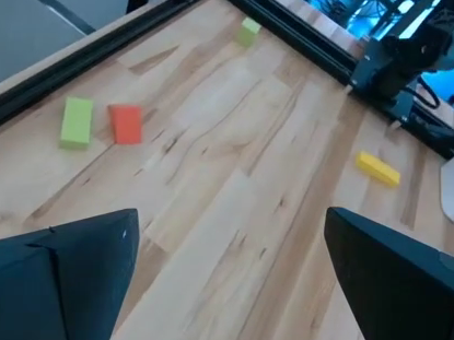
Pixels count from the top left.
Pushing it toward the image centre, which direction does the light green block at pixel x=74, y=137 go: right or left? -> right
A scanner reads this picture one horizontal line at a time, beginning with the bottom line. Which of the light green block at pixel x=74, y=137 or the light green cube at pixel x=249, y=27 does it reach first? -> the light green block
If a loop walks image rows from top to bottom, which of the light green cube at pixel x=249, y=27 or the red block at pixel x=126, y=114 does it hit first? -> the light green cube
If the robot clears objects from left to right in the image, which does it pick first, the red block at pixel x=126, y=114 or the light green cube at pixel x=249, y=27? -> the red block
